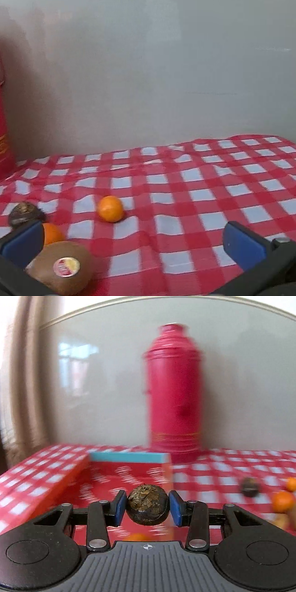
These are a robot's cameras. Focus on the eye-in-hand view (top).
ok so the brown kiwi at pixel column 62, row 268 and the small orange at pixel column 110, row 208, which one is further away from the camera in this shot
The small orange
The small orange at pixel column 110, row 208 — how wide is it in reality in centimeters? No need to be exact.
3 centimetres
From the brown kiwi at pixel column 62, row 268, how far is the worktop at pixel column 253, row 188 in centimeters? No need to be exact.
28 centimetres
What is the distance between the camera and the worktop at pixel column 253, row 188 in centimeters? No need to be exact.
37 centimetres
